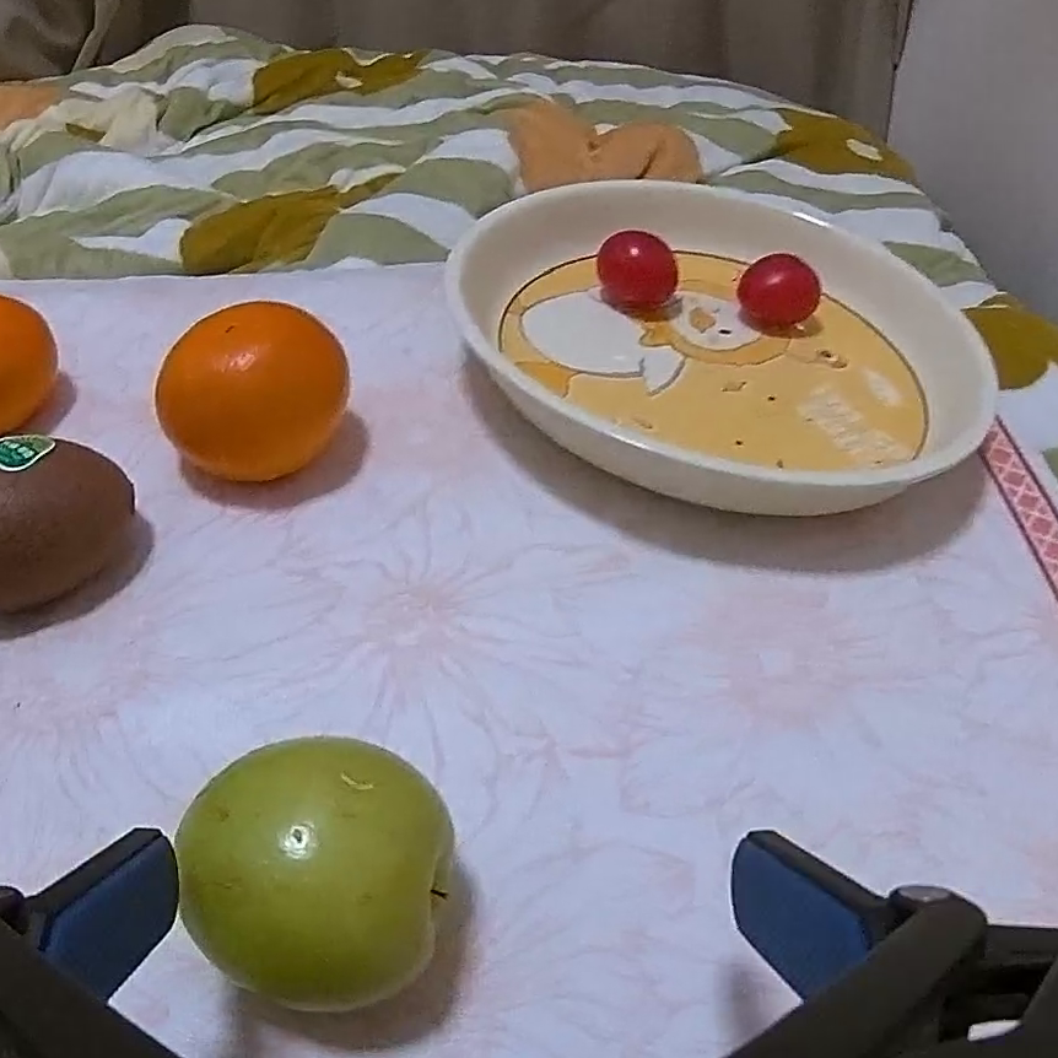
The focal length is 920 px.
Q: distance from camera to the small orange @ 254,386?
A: approximately 25.3 centimetres
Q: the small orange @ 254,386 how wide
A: approximately 5.7 centimetres
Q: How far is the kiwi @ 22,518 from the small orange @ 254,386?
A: approximately 7.5 centimetres
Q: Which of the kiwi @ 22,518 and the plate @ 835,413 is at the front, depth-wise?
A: the kiwi
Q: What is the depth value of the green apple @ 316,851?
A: approximately 15.4 centimetres
